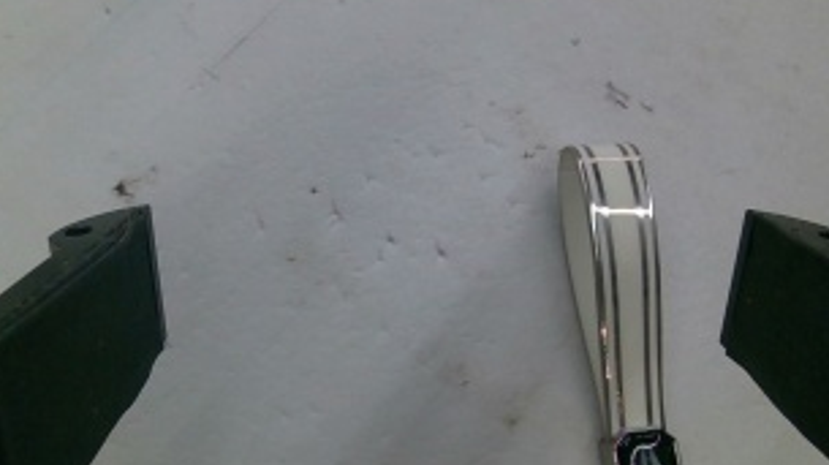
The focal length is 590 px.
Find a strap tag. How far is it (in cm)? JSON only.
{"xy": [615, 292], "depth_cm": 14.2}
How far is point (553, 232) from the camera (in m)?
0.16
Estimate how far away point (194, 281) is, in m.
0.15
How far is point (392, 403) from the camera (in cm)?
14.7
